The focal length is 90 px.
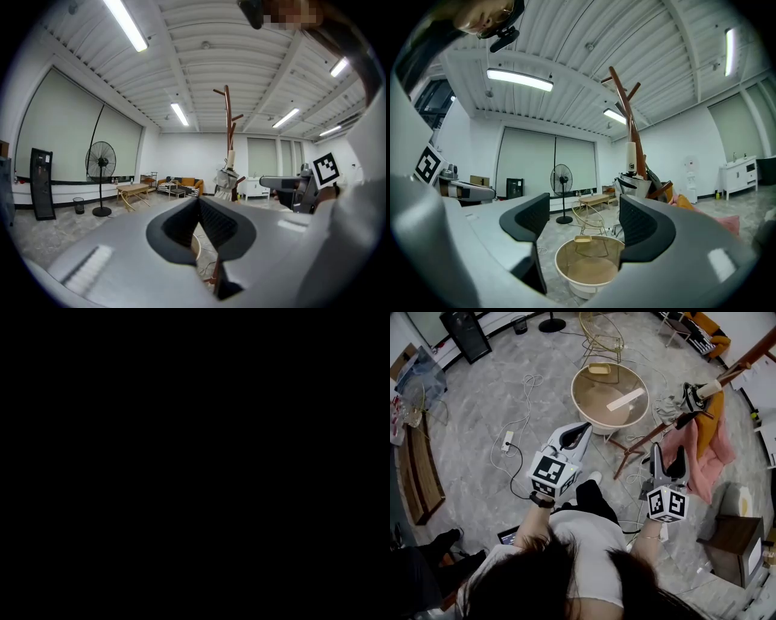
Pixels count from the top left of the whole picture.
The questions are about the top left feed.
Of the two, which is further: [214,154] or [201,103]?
[214,154]

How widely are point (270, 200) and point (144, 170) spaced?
15.522 feet

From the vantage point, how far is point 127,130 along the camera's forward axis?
8.370 ft

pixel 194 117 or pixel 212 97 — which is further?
pixel 194 117

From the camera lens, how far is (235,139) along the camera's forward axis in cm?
353.6

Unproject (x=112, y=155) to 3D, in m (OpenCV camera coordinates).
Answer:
(-1.566, 0.056, 1.398)

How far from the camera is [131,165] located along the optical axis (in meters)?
2.76

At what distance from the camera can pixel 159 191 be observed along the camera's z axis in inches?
131.95

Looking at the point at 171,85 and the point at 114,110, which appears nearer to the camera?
the point at 171,85

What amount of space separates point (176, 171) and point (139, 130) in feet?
7.25

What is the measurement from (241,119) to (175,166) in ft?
10.23

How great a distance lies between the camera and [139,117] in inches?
106.76

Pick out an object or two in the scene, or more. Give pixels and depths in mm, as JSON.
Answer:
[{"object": "umbrella", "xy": [228, 180], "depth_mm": 389}]

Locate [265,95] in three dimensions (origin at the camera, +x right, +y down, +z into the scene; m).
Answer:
(1.618, -1.302, 1.531)

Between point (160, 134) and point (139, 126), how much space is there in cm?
115.5

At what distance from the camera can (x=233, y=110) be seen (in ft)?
8.03

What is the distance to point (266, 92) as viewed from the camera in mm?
1487

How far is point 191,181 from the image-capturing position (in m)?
3.38
